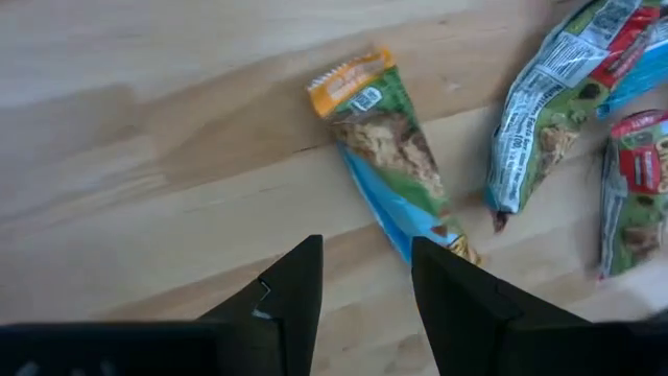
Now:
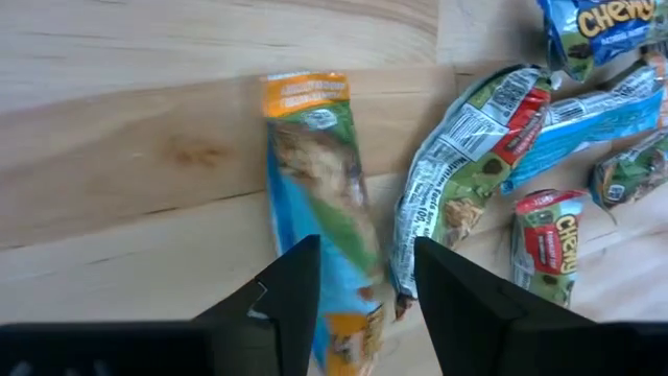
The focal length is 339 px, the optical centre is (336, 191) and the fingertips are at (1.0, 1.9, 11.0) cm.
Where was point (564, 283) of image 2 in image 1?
[661, 203]
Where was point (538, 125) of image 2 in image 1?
[642, 45]
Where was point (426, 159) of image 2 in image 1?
[521, 90]
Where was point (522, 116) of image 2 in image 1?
[625, 37]
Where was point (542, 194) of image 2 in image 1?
[641, 116]
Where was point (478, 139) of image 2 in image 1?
[576, 65]
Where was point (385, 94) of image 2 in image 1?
[482, 32]
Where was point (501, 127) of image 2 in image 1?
[601, 51]
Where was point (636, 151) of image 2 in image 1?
out of view
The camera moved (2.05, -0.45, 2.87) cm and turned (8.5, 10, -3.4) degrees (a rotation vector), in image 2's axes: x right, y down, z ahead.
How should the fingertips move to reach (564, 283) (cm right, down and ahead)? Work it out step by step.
Match in image 1: (661, 203)
Lens distortion: small, but the point shifts too little to triangulate reliably
Depth ≈ 18.4 cm
Right of the camera ≈ 12.5 cm
Down from the camera ≈ 5.1 cm
From the fingertips = (right, down, depth) − fingertips = (12.5, 5.1, 18.4) − (1.0, 1.9, 11.0) = (11.5, 3.2, 7.4) cm
Would closing now pinch that exact spot? no
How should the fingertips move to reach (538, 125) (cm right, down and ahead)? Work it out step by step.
Match in image 1: (642, 45)
Lens distortion: small
Without the rotation = (642, 45) rotated by (-8.5, -10, 3.4) degrees = (544, 129)
Disparity in x = 544 − 538 = 6 px, too small to triangulate
Depth ≈ 13.8 cm
Right of the camera = (x − centre x) × depth ÷ focal length = (538 − 336) × 13.8 ÷ 339 = 8.2 cm
Down from the camera = (y − centre y) × depth ÷ focal length = (125 − 191) × 13.8 ÷ 339 = -2.7 cm
From the fingertips = (right, down, depth) − fingertips = (8.2, -2.7, 13.8) − (1.0, 1.9, 11.0) = (7.2, -4.6, 2.8) cm
Would closing now pinch that exact spot? no
